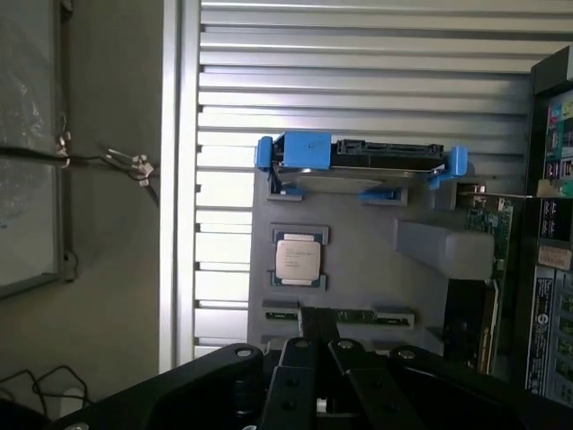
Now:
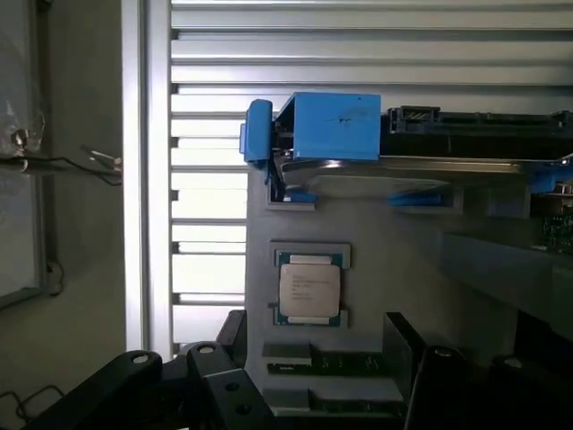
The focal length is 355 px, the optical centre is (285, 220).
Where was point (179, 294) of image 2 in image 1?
[199, 263]
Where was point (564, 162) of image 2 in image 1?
[435, 172]
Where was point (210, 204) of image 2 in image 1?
[226, 196]
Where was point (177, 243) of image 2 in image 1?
[199, 224]
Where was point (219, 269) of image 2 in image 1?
[231, 244]
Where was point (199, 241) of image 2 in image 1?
[216, 223]
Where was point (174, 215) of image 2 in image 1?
[197, 203]
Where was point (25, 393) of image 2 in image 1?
[40, 372]
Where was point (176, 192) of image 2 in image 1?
[199, 185]
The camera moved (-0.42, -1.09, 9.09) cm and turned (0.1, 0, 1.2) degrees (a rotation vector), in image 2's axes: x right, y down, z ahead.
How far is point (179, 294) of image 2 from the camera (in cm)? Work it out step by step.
Match in image 1: (199, 263)
Lens distortion: small
With the camera's turn undone = (199, 263) rotated by (-0.1, 0, -1.2) degrees = (200, 265)
Disparity in y = 265 − 294 = -29 px
Pixels from centre = 265 − 220 = 45 px
Depth = (focal length × move down − pixels from centre × move ahead) ÷ disparity = (355 × (-1.09) − 45 × 9.09) ÷ (-29) = (-386.95 − 409.05) ÷ (-29) = -796 ÷ (-29) = 27.4 cm
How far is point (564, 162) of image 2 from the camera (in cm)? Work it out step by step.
Match in image 1: (435, 172)
Lens distortion: small
With the camera's turn undone = (435, 172) rotated by (-0.1, 0, -1.2) degrees = (434, 170)
Disparity in x = 434 − 564 = -130 px
Pixels from centre = 434 − 285 = 149 px
Depth = (focal length × move right − pixels from centre × move ahead) ÷ disparity = (355 × (-0.42) − 149 × 9.09) ÷ (-130) = (-149.1 − 1354.41) ÷ (-130) = -1503.51 ÷ (-130) = 11.6 cm
